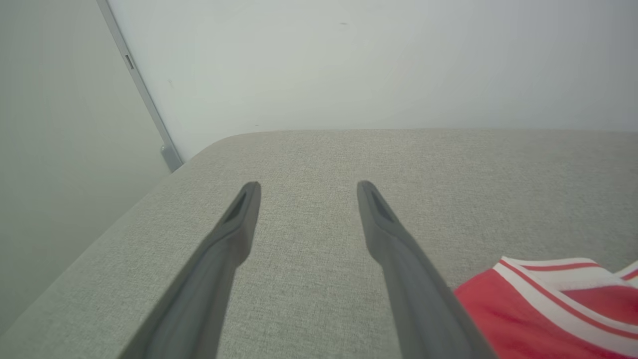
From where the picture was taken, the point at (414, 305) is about 58 millimeters away.
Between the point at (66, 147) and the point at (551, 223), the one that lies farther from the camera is the point at (66, 147).
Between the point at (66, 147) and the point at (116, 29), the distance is 344 millimeters.
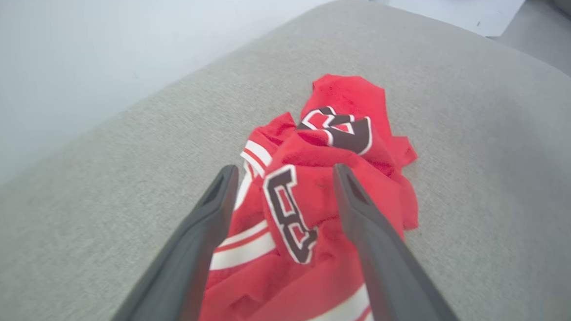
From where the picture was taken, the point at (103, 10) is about 379 millimeters away.
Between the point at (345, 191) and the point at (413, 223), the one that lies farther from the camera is the point at (413, 223).
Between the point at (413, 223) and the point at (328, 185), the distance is 99 millimeters.
